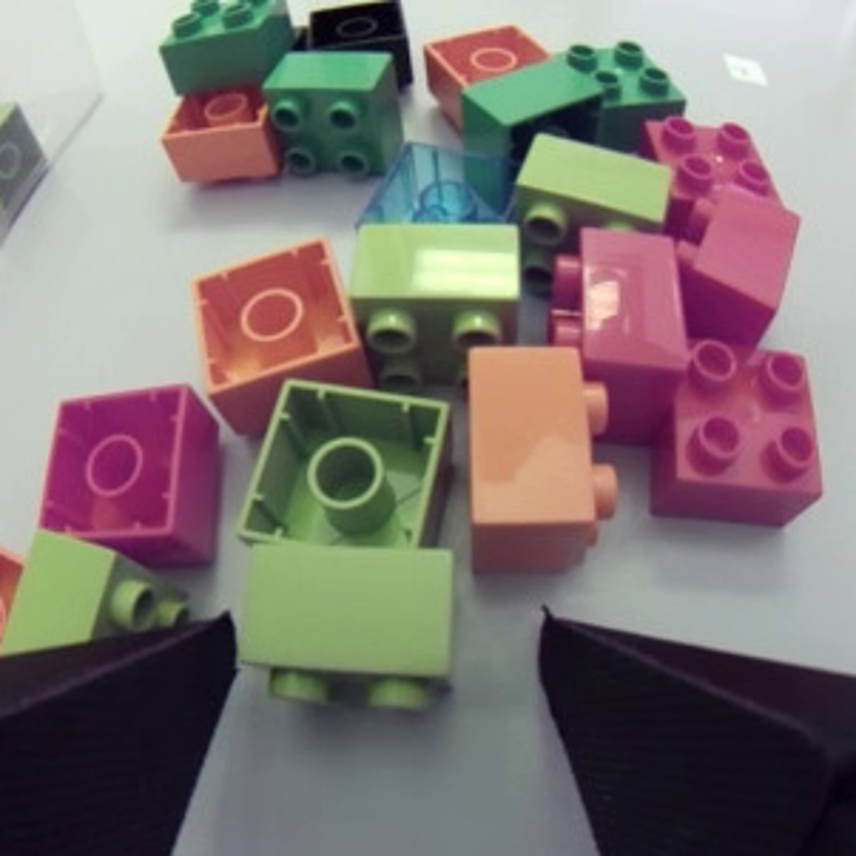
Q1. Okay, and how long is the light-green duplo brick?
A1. around 31 mm

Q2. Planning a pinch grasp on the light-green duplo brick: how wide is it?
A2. around 21 mm

